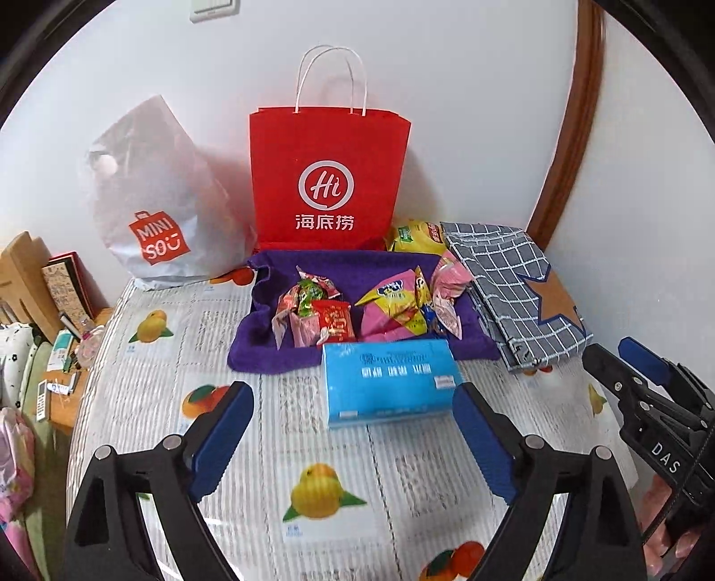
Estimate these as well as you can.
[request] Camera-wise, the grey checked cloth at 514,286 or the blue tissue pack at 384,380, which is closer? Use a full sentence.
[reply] Comparing the grey checked cloth at 514,286 with the blue tissue pack at 384,380, the nearer to the camera is the blue tissue pack.
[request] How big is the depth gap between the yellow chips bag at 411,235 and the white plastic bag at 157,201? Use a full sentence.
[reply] From the viewpoint, the yellow chips bag at 411,235 is farther than the white plastic bag at 157,201 by approximately 9.0 inches.
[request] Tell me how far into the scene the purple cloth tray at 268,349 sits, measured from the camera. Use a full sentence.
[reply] The purple cloth tray at 268,349 lies at roughly 12.3 inches from the camera.
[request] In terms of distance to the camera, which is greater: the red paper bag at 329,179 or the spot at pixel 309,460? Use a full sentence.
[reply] Comparing the spot at pixel 309,460 and the red paper bag at 329,179, the more distant object is the red paper bag at 329,179.
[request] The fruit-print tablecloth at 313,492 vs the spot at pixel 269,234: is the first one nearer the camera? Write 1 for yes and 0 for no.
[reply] 1
